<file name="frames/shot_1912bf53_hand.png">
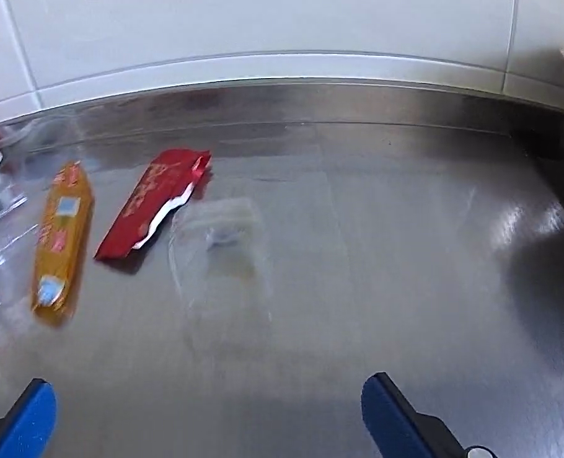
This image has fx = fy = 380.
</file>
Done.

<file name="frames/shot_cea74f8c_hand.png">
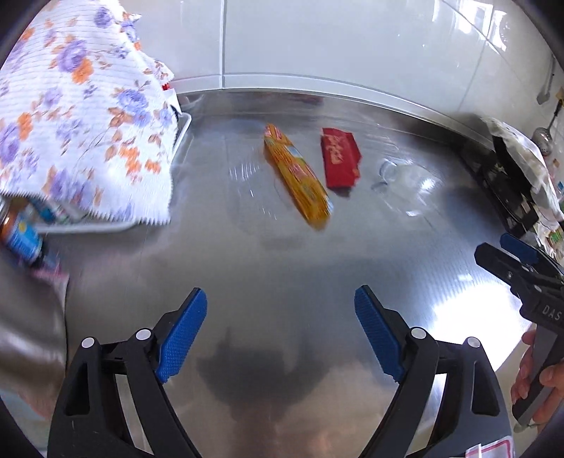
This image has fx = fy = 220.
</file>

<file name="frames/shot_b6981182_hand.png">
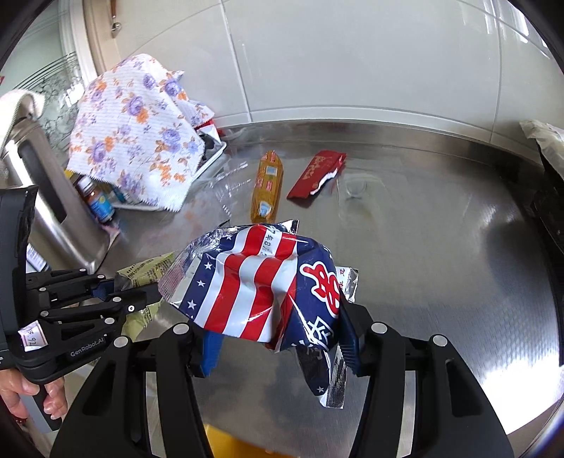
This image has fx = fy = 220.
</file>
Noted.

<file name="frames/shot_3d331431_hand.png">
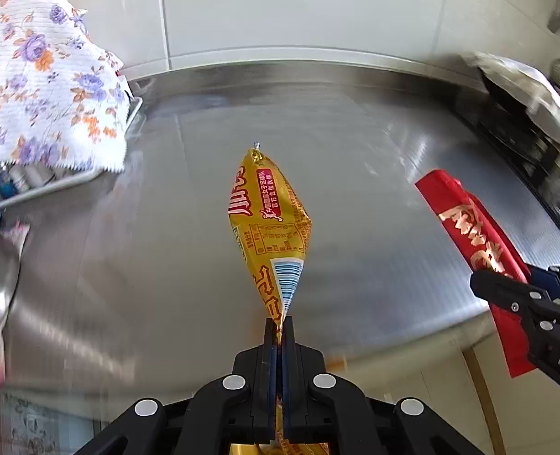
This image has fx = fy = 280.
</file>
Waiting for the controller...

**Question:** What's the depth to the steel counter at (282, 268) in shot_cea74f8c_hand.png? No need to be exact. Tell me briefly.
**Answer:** About 0.20 m from the camera.

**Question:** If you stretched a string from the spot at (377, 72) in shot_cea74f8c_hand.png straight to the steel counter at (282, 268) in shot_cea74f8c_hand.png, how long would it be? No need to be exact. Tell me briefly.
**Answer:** Approximately 0.42 m.

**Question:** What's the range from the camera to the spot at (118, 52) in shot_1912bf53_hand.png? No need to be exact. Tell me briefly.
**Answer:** About 0.37 m from the camera.

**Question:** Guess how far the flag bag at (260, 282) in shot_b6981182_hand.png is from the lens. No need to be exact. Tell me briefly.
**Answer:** Depth: 0.08 m.

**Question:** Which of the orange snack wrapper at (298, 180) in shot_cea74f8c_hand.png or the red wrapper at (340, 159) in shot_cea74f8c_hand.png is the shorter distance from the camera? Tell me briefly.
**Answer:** The orange snack wrapper, I think.

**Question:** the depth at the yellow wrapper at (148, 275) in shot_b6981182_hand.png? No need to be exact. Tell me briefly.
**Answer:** That's 0.15 m.

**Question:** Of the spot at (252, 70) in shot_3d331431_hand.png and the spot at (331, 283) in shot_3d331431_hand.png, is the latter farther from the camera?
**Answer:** nope

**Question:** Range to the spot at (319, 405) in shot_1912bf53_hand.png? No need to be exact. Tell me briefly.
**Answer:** It's 0.19 m away.

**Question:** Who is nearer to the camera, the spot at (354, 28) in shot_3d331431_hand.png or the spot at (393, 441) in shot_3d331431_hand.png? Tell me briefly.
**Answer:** The spot at (393, 441) in shot_3d331431_hand.png is closest.

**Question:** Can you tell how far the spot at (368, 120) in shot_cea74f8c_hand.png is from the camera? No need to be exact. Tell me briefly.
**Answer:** 0.40 m, roughly.

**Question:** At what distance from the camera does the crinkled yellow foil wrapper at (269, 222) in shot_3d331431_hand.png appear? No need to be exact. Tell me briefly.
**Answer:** 0.13 m.

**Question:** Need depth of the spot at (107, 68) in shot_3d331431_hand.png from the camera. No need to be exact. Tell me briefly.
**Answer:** About 0.31 m.

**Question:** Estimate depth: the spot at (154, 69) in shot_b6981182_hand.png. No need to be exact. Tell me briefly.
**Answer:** About 0.31 m.

